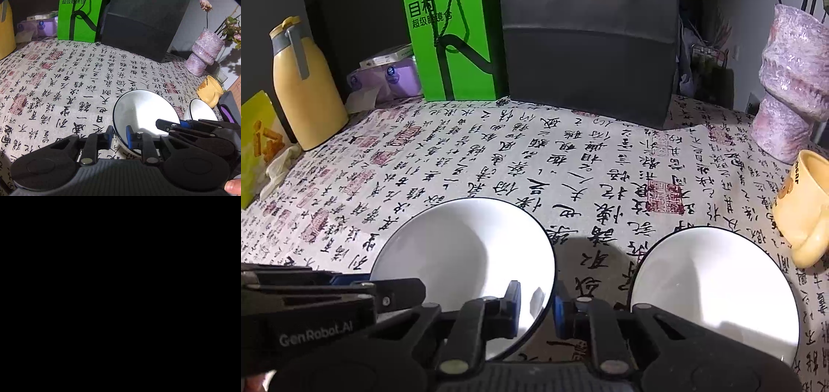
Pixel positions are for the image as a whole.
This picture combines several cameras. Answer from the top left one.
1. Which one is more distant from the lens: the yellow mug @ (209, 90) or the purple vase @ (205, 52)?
purple vase
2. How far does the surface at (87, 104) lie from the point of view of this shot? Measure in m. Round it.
0.22
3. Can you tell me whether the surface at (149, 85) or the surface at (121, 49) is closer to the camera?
surface at (149, 85)
